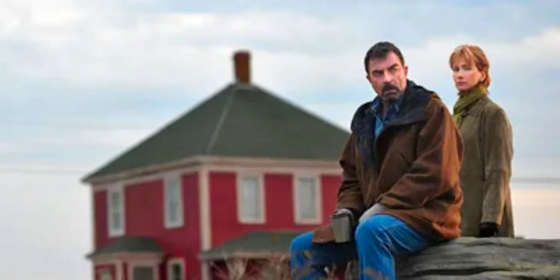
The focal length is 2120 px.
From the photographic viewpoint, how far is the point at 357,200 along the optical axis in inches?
414

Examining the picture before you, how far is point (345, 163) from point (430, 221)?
786 mm

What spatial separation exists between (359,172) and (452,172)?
58cm

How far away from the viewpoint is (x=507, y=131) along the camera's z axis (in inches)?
440

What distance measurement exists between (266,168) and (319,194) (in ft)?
5.72

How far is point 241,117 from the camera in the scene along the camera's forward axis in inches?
2492

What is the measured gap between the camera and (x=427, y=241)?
1029 centimetres

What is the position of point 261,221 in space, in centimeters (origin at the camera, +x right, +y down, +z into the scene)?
(-51, 224, 5838)

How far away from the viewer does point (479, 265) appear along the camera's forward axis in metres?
10.4

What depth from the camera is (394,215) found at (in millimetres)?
9942

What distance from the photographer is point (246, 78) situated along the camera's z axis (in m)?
65.7

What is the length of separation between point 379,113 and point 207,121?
174 feet

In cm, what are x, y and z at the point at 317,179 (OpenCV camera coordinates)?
(105, 109, 5918)

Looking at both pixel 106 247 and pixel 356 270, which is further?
pixel 106 247

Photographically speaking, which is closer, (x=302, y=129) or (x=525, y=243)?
(x=525, y=243)

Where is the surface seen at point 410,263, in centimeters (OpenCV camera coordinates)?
(64, 61, 1047)

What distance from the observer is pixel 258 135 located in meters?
61.3

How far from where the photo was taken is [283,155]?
5914cm

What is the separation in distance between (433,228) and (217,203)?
47.6 meters

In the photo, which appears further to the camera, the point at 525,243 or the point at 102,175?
the point at 102,175

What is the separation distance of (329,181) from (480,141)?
48.3 meters
